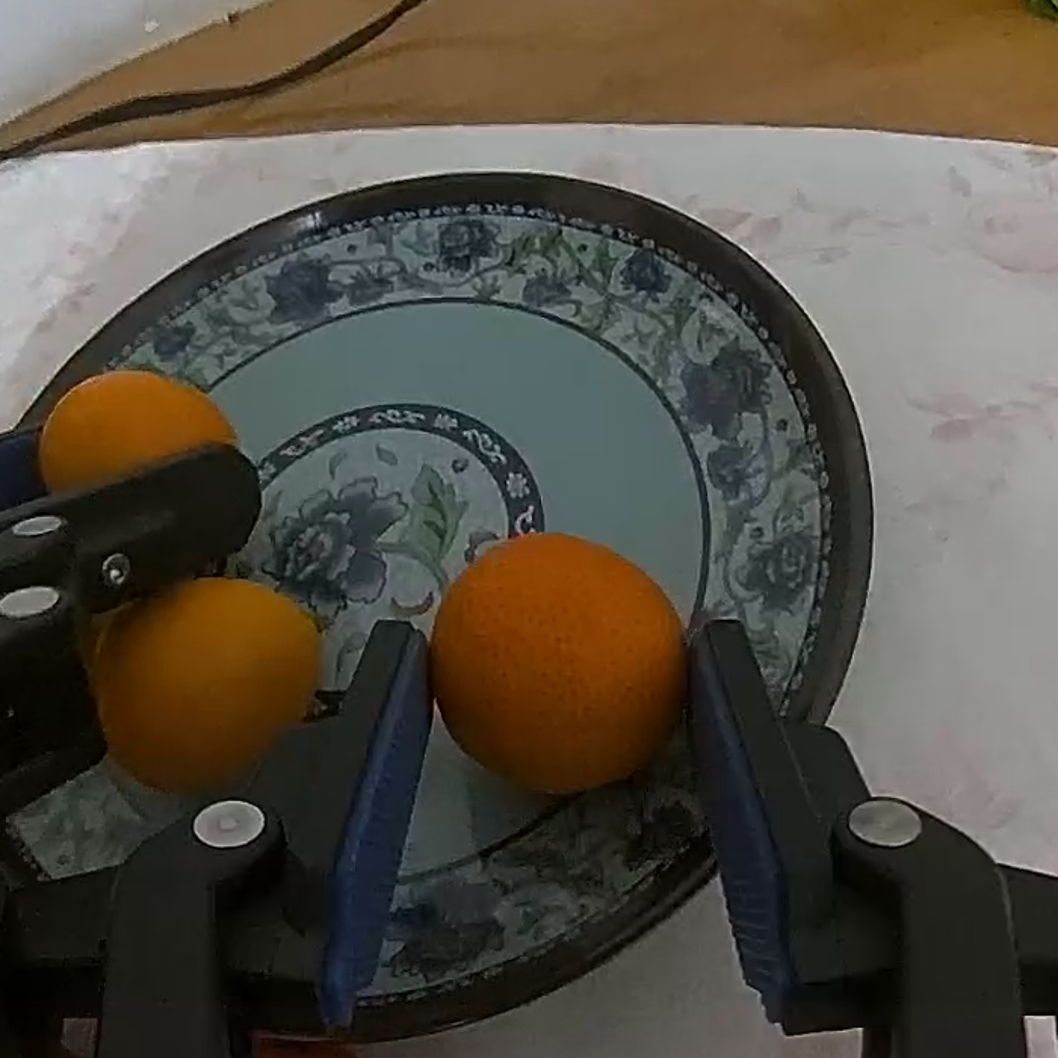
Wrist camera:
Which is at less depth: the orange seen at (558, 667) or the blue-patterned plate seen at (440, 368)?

The orange sits closer.

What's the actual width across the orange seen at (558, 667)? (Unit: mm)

Something like 33 millimeters.

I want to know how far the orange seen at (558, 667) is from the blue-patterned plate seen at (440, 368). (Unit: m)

The distance is about 0.092 meters.

